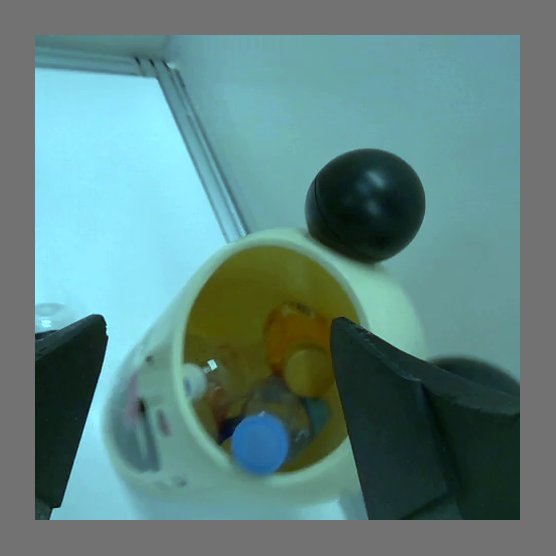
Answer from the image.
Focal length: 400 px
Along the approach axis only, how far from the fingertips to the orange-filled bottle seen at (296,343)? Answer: roughly 7.9 centimeters
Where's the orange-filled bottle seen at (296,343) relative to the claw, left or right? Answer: right
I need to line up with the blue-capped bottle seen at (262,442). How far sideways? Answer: right by 2.4 centimeters
